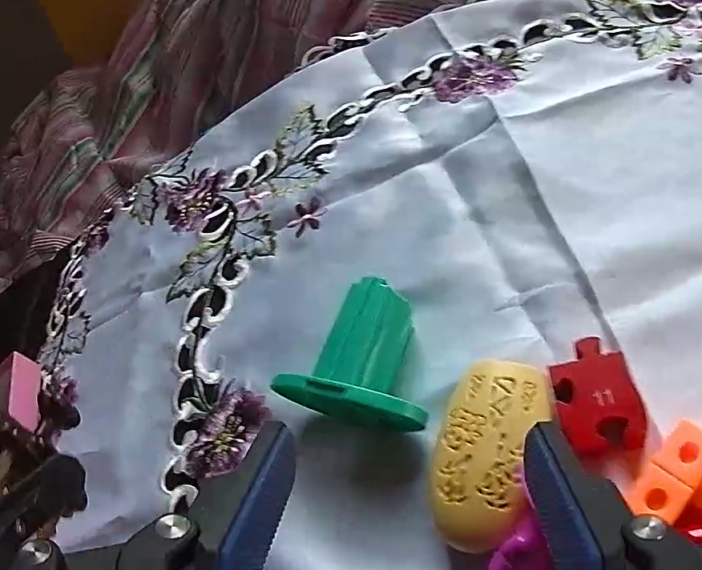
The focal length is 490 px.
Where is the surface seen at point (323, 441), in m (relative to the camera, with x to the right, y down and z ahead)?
(-0.014, 0.073, 0.221)

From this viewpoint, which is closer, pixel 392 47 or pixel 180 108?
pixel 392 47

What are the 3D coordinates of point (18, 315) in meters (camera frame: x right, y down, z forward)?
(-0.388, 0.031, 0.474)

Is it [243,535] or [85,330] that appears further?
[85,330]

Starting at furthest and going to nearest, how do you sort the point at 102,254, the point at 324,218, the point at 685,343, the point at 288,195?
the point at 102,254
the point at 288,195
the point at 324,218
the point at 685,343

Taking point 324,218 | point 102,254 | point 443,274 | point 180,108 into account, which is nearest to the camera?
point 443,274

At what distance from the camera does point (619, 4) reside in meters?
0.295

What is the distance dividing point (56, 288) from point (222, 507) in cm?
44.3

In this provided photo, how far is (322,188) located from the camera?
12.47 inches

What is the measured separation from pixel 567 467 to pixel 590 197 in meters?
0.178

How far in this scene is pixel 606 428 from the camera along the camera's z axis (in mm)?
158

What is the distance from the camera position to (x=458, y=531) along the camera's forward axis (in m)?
0.153

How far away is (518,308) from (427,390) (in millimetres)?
56

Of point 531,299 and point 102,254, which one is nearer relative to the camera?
point 531,299

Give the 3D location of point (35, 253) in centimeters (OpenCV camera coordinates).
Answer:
(-43.1, -4.5, 57.0)

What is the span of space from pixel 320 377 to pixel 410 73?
256 mm

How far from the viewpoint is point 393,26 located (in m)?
0.404

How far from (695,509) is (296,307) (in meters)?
0.220

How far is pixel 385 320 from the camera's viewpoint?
210 millimetres

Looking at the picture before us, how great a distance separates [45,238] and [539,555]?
0.664 m

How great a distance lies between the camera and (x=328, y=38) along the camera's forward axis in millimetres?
439

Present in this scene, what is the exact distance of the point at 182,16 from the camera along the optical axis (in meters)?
0.561

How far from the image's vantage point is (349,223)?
0.291 meters
